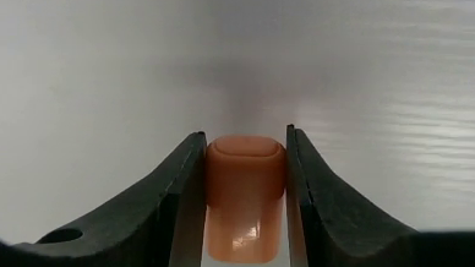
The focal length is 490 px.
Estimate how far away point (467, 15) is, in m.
0.15
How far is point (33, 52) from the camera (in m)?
0.19
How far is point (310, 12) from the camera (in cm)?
16.3
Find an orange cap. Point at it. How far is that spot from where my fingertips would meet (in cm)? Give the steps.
Where the fingertips would meet: pixel (247, 140), depth ≈ 14.9 cm
Orange cap: pixel (244, 165), depth ≈ 13.8 cm
Forward = object depth − fingertip depth = 13.8 − 14.9 = -1.1 cm
Right of the fingertips ≈ -0.1 cm
Down from the fingertips ≈ 0.6 cm
Total distance = √(forward² + right² + down²) = √((-1.1)² + (-0.1)² + 0.6²) = 1.3 cm
